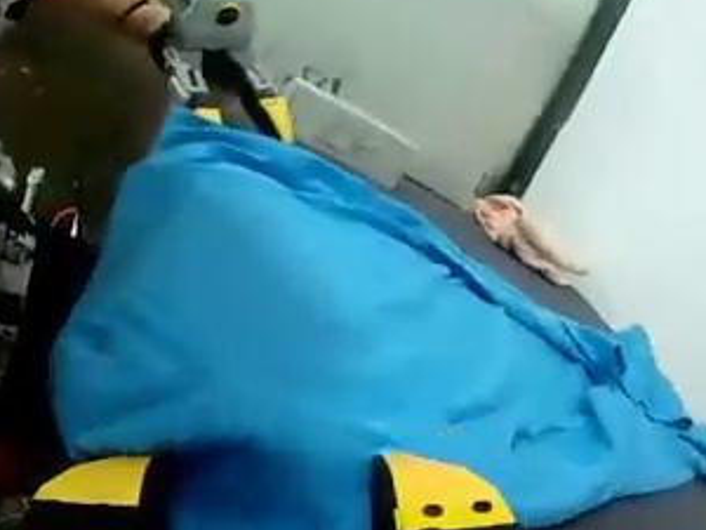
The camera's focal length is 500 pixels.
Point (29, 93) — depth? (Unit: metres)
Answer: 0.880 metres
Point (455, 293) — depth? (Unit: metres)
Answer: 0.389 metres
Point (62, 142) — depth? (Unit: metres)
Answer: 0.951 metres
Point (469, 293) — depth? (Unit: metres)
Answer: 0.417 metres
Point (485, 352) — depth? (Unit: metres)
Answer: 0.327 metres
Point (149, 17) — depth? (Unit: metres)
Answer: 0.446 metres
